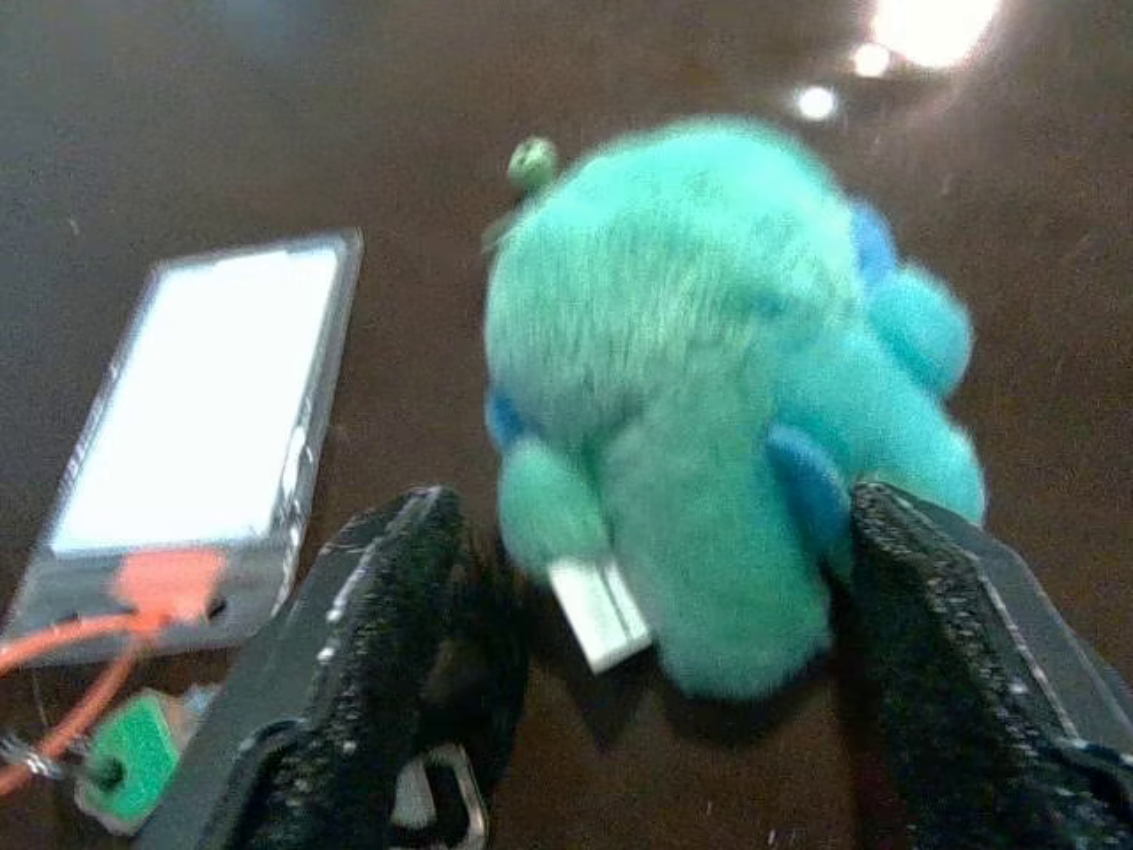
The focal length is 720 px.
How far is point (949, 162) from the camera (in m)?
0.162
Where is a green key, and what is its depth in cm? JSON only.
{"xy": [124, 764], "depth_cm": 13.9}
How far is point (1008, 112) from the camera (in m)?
0.164
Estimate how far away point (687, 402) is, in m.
0.105
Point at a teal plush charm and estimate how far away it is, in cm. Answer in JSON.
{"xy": [709, 372], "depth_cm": 10.4}
